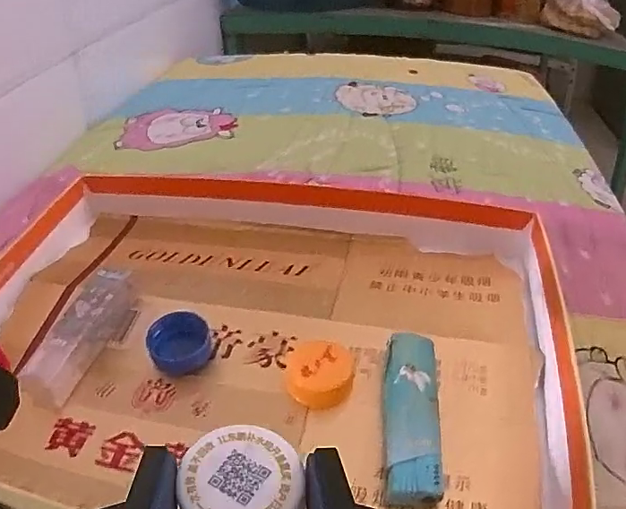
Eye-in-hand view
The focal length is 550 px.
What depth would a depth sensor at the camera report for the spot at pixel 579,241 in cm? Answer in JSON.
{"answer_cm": 35.2}
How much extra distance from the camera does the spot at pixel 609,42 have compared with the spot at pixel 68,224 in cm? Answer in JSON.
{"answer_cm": 54.4}
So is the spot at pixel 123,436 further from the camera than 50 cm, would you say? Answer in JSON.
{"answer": false}
